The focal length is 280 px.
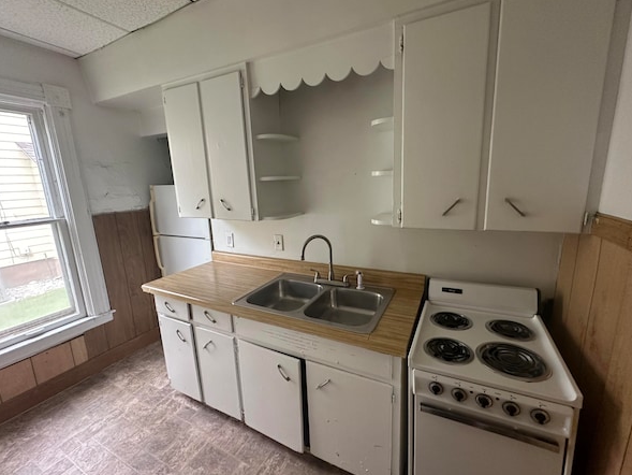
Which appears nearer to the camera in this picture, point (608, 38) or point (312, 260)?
point (608, 38)

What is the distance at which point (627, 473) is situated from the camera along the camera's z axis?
30.3 inches

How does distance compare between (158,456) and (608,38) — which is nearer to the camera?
(608,38)

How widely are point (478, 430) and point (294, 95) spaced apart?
195 cm

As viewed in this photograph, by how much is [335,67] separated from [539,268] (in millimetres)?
1407

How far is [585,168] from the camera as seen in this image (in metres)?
0.98

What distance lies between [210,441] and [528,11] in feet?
8.44

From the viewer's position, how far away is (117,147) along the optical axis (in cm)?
246

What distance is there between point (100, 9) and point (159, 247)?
1828 mm

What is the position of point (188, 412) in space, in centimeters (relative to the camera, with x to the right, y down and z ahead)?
(-88, 121, 194)

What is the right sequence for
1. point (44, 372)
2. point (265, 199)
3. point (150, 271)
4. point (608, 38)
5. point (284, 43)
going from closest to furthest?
point (608, 38)
point (284, 43)
point (265, 199)
point (44, 372)
point (150, 271)

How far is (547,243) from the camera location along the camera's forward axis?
1.32m

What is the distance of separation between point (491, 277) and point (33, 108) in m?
3.24

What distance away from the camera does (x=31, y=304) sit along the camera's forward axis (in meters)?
2.13

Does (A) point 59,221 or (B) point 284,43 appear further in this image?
(A) point 59,221

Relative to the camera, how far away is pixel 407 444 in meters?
1.29

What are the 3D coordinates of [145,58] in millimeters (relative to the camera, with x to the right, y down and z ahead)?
(-1114, -1172, 1830)

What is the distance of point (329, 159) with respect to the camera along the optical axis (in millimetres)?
1769

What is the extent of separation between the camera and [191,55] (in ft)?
5.45

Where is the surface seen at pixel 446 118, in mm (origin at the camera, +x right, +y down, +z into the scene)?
(544, -490, 1125)

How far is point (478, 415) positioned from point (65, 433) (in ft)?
8.03

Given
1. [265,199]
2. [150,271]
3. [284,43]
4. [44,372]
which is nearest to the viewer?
[284,43]

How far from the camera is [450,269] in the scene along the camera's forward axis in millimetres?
1544
